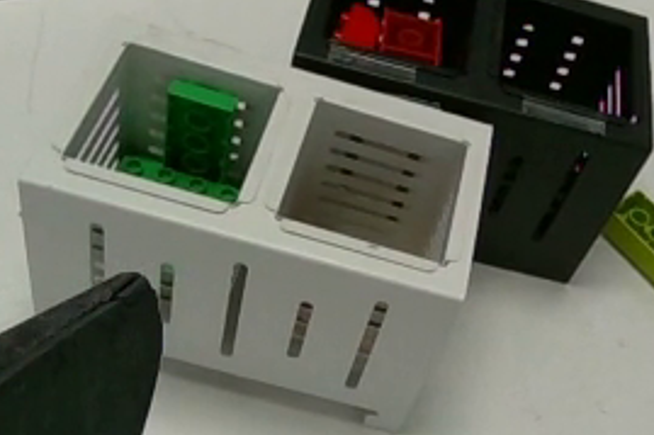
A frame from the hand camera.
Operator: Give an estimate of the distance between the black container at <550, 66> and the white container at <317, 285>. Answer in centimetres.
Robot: 24 centimetres
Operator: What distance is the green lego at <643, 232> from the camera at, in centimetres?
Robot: 60 centimetres
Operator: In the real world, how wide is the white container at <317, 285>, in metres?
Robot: 0.18 metres
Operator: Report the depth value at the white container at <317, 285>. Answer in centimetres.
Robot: 41 centimetres
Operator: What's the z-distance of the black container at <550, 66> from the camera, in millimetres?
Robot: 579 millimetres
